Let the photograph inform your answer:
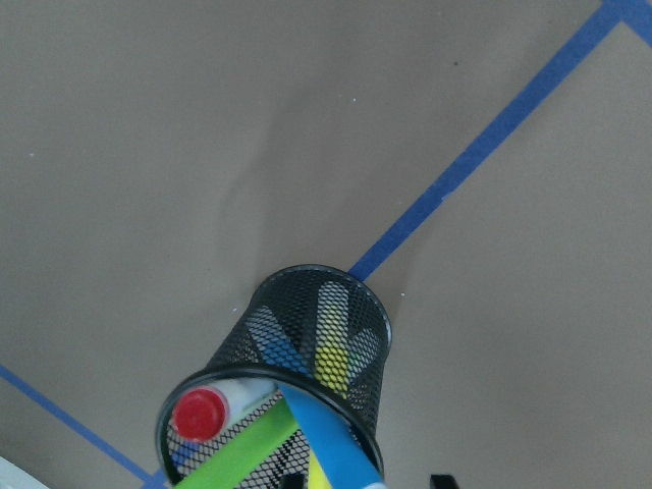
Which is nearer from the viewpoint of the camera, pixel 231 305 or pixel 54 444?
pixel 231 305

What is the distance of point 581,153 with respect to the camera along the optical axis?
0.677ft

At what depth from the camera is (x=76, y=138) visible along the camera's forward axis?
9.97 inches

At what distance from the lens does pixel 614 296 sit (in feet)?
0.741

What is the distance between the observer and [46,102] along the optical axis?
249 millimetres

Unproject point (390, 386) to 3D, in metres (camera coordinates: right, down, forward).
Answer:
(0.037, 0.083, 0.270)

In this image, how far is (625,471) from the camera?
259mm

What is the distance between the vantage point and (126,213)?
0.263 metres

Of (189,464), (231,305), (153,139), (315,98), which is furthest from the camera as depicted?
(231,305)

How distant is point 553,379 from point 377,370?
4.06 inches

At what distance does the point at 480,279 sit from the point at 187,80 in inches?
6.89

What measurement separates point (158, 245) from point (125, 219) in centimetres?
2.3

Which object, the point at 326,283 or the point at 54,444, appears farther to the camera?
the point at 54,444

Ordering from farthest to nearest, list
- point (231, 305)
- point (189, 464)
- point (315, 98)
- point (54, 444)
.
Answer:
point (54, 444) → point (231, 305) → point (315, 98) → point (189, 464)

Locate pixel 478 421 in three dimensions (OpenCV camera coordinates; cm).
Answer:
(8.6, 10.1, 26.7)

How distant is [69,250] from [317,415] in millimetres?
195

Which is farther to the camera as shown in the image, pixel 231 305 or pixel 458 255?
pixel 231 305

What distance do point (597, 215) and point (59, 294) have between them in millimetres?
305

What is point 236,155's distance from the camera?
238mm

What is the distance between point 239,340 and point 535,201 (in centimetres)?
14.7

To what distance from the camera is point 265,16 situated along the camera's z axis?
0.212 metres

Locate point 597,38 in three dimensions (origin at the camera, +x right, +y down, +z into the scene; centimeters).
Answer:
(11.0, -8.3, 19.0)

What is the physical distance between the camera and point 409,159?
22.2cm
